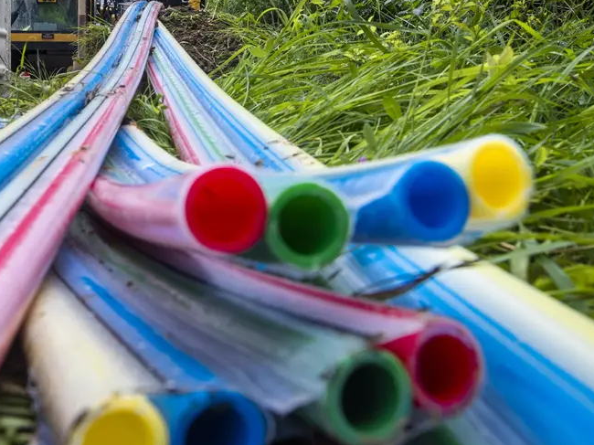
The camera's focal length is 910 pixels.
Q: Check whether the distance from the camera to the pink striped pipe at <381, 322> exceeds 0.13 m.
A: Yep
